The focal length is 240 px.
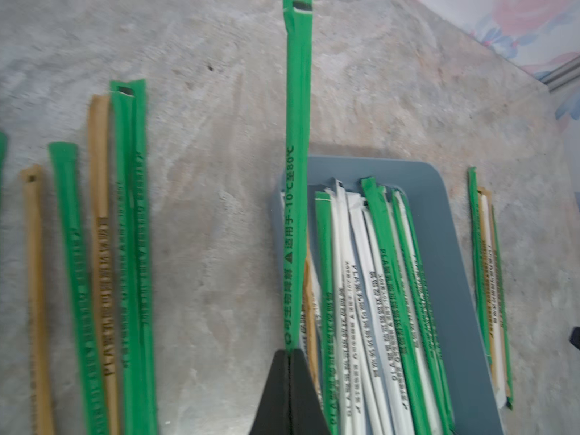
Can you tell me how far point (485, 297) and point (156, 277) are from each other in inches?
13.53

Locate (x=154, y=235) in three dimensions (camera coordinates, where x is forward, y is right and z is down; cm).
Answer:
(16.9, -9.4, 1.2)

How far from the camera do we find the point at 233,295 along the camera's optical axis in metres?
0.181

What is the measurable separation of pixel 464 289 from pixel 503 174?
0.804 ft

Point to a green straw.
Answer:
(297,151)

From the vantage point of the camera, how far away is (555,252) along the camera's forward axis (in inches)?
14.62

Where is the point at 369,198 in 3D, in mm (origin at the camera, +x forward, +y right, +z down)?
(233, 76, -16)

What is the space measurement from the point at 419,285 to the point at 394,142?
15.3 cm

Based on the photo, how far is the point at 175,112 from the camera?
0.194 m

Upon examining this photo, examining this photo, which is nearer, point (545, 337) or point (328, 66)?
point (328, 66)

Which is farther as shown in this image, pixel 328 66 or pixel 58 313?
pixel 328 66

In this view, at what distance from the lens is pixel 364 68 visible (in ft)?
0.975

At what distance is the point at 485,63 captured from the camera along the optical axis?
42.6 centimetres

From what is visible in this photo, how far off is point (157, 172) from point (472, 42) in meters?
0.542

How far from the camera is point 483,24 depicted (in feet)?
1.437

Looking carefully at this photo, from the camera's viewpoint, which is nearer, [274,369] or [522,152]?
[274,369]

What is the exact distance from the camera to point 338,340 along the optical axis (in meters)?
0.189

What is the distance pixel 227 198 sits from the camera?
0.195 meters
